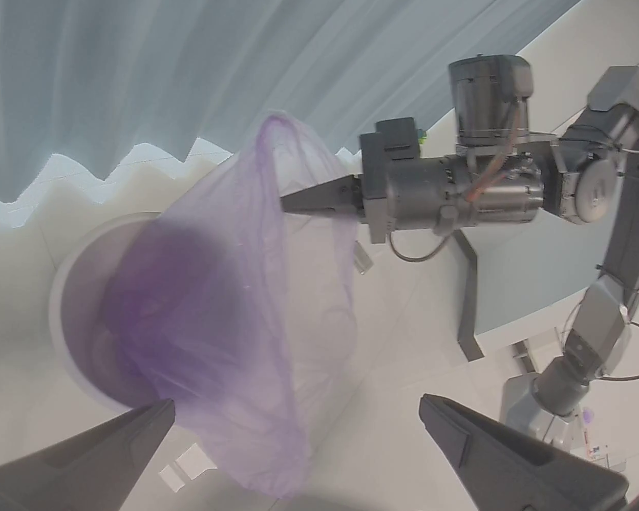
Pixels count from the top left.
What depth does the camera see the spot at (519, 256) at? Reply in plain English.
That's 1514 mm.

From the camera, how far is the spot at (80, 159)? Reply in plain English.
403 mm, roughly.

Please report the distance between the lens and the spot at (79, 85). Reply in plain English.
The spot at (79, 85) sits about 298 mm away.

